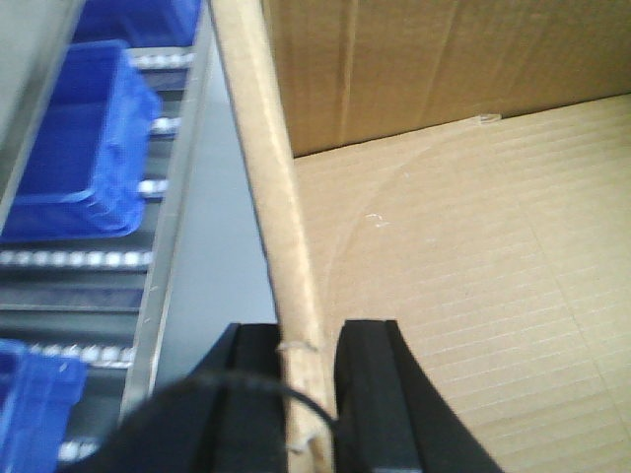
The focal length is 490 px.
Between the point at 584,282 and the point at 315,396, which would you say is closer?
the point at 315,396

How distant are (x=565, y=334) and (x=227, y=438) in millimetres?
262

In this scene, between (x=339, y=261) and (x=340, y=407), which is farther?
(x=339, y=261)

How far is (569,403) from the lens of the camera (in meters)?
0.266

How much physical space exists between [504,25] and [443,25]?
3.4 cm

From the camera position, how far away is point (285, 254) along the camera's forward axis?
0.093m

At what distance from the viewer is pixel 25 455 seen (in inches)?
27.95

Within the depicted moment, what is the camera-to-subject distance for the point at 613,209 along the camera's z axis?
1.010 feet

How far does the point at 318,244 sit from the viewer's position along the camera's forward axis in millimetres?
298

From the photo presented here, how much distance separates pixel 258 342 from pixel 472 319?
8.41 inches

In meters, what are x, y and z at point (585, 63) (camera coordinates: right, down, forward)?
(0.170, -0.091, 0.294)

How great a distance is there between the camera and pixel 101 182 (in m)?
0.770

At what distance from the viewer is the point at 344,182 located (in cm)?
31.6

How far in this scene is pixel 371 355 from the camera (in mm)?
93

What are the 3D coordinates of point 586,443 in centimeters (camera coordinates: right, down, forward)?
(14.9, 12.0, 25.7)

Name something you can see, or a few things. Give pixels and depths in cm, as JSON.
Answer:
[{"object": "carton", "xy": [444, 247], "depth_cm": 29.9}]

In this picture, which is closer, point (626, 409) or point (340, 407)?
point (340, 407)

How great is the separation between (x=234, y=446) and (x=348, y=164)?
0.856 ft
